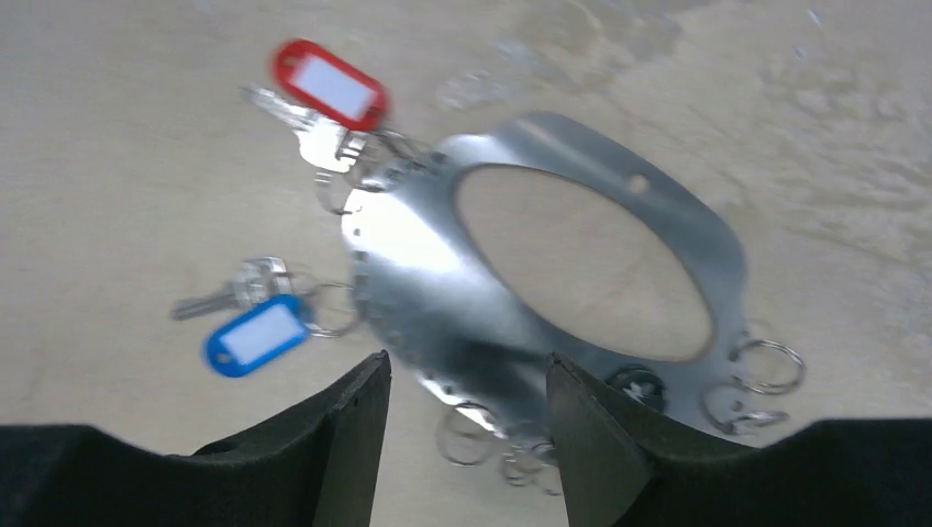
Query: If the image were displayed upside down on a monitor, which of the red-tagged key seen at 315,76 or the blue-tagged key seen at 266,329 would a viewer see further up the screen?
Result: The blue-tagged key
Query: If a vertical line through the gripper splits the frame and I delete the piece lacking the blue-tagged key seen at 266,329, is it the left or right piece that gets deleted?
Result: Right
